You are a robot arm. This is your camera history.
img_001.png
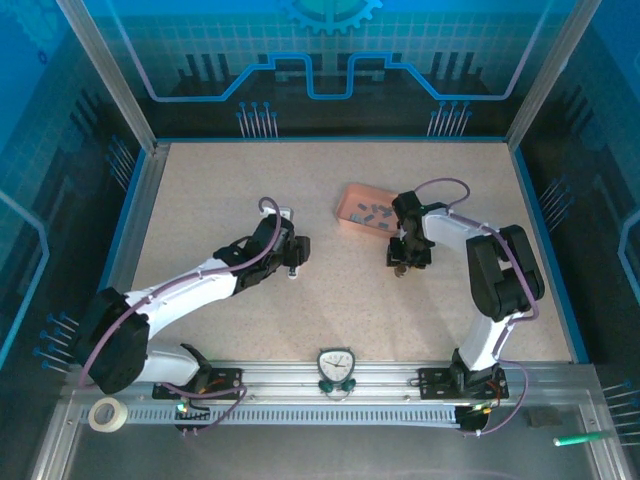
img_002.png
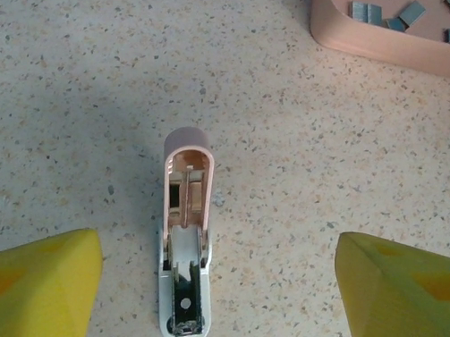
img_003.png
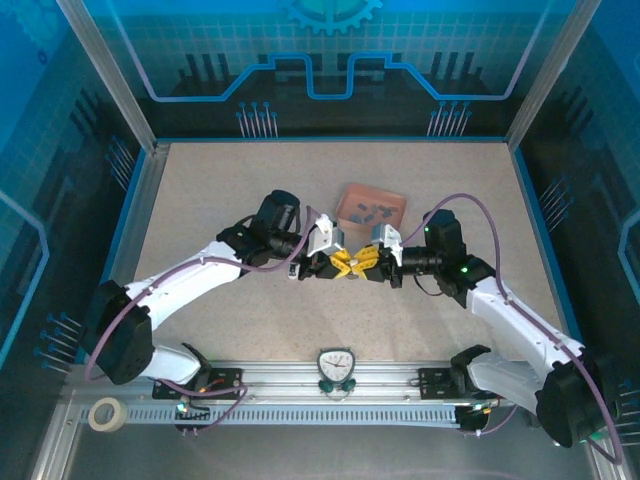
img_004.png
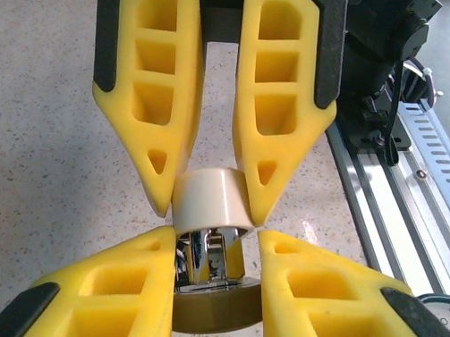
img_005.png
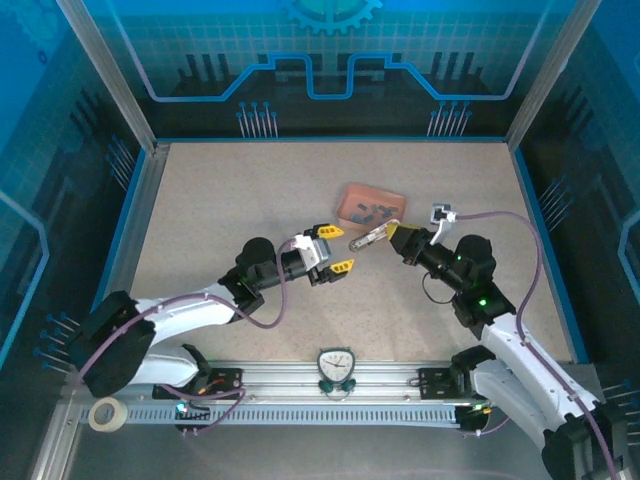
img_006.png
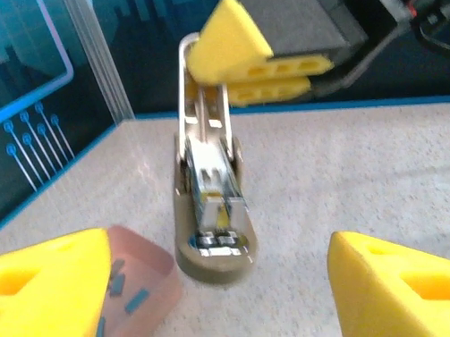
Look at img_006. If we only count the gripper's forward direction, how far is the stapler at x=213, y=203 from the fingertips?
The stapler at x=213, y=203 lies ahead of the gripper tips, along the gripper axis, by 2.6 centimetres.
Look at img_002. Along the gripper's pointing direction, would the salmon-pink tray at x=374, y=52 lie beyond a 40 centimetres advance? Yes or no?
No
